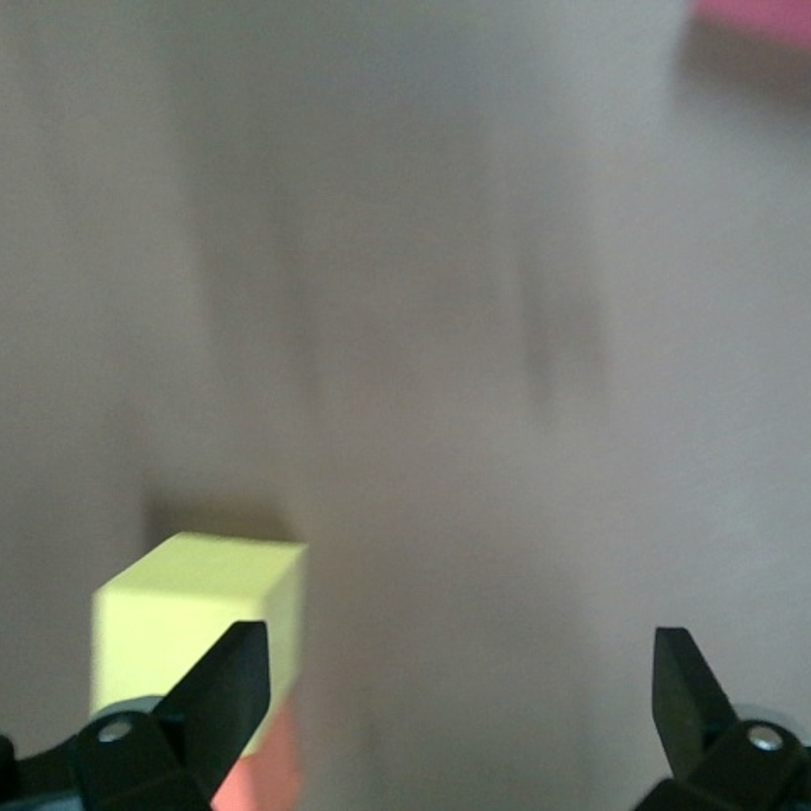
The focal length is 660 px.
<question>The gripper won't move. Which way, right or left in this image, does the orange block at (x=264, y=781) have to travel to get in line with it?</question>
<answer>Right.</answer>
<question>gripper needs to back off from the orange block at (x=264, y=781) — up or down in the frame?</question>
<answer>Up.</answer>
<question>So if the arm pushes the gripper 0.2 m forward, do the fingertips end up past the orange block at (x=264, y=781) or not? Yes or no?</question>
<answer>Yes.</answer>
